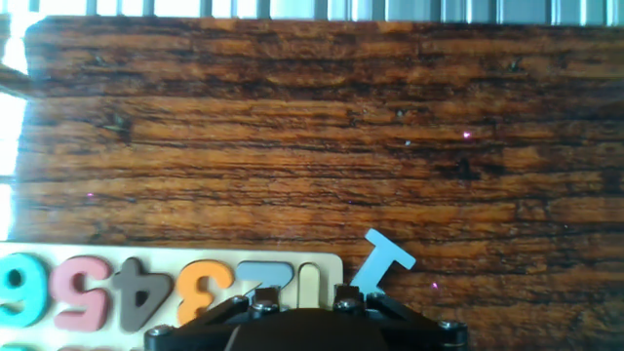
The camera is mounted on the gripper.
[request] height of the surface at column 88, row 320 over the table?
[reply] 16 mm
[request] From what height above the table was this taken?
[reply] 292 mm
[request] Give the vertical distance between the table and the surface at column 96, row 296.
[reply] 16 mm
